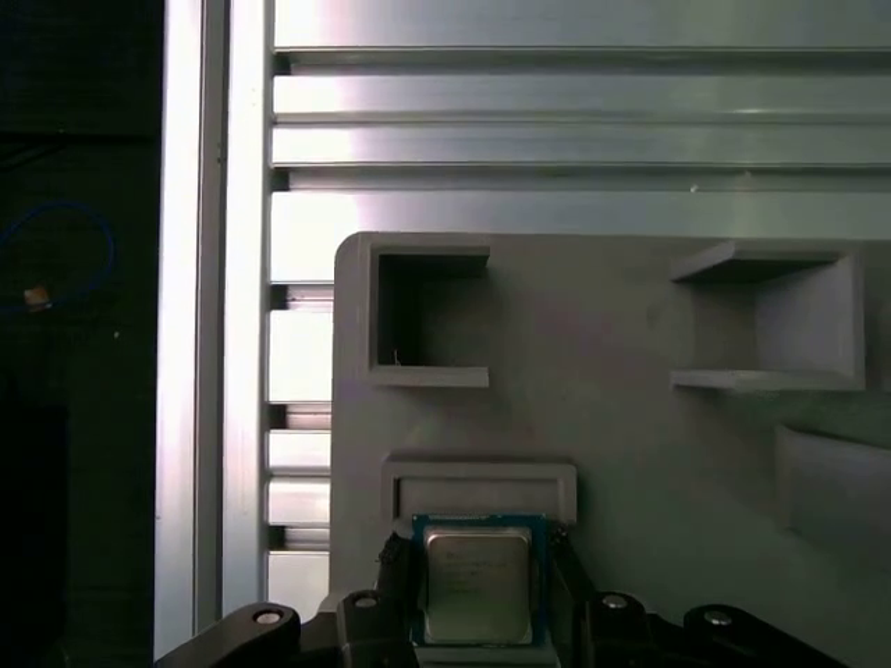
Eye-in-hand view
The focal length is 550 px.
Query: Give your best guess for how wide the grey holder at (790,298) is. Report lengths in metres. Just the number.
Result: 0.046
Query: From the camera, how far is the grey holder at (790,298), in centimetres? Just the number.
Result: 15.7
